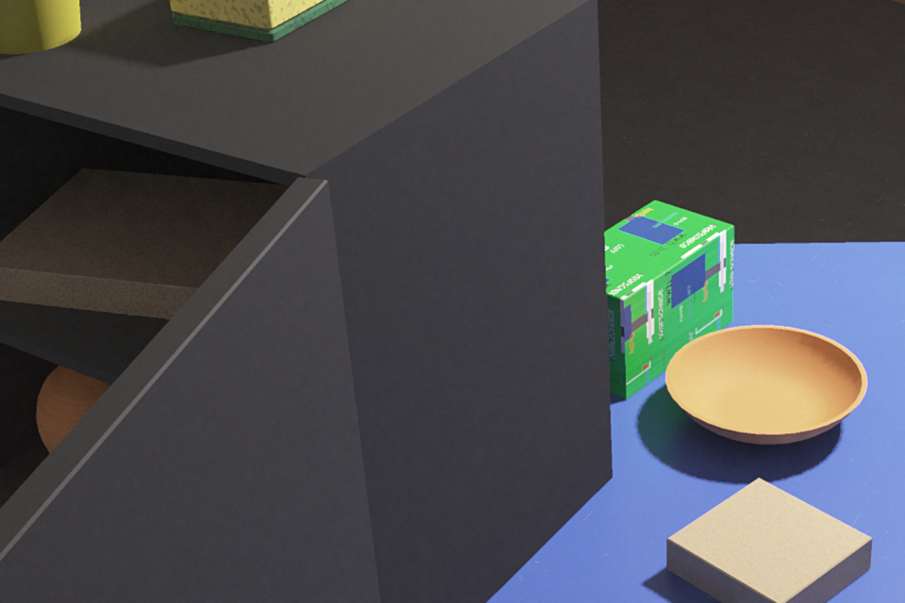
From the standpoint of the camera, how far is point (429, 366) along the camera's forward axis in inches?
32.19

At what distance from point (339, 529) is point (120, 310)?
8.89 inches

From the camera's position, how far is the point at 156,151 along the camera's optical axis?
1093 mm

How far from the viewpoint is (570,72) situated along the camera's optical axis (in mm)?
857

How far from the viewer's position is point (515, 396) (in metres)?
0.89

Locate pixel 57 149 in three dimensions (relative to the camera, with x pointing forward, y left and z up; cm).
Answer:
(102.9, 24.1, 9.3)

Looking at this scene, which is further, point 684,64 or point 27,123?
point 684,64

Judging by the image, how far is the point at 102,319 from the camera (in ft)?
2.99

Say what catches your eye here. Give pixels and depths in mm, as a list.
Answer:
- box (664, 289): 1076 mm

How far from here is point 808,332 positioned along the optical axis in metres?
1.08

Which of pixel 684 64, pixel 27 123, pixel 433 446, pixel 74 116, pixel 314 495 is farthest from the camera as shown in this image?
pixel 684 64

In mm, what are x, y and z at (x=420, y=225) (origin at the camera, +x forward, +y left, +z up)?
(782, 15, 35)

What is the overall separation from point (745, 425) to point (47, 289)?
16.85 inches

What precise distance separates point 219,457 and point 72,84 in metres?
0.26

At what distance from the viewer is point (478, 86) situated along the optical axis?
792 mm

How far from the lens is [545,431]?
930 millimetres

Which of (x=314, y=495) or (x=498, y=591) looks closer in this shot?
(x=314, y=495)

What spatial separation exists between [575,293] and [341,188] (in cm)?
22.9
